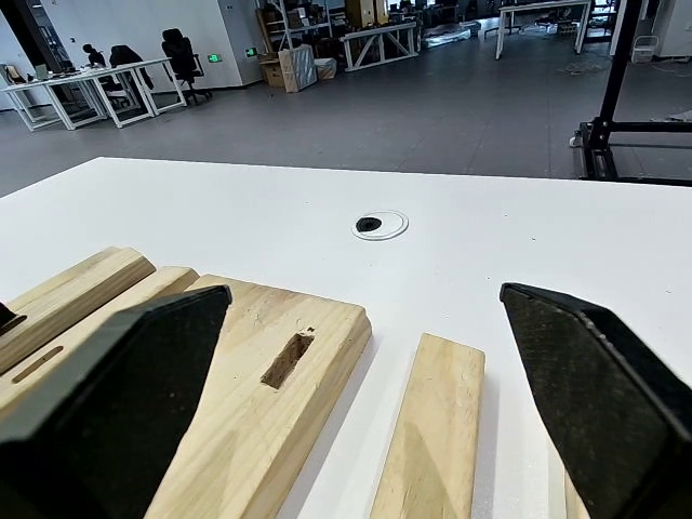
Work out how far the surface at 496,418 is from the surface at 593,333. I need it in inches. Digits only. 5.0
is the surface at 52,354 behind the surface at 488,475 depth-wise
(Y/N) Y
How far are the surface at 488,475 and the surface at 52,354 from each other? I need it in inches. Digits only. 11.1
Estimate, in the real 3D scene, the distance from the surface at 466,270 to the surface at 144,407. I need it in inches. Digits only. 9.4
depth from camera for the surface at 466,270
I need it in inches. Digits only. 10.4
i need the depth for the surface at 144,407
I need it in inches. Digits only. 2.5
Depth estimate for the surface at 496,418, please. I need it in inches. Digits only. 6.7
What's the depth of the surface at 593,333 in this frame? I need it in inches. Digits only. 2.5
